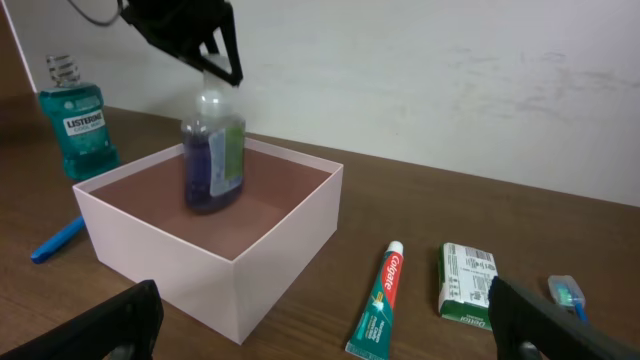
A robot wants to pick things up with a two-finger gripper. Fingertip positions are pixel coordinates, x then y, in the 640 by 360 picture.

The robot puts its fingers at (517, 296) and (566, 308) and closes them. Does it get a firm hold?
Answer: No

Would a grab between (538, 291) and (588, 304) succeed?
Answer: Yes

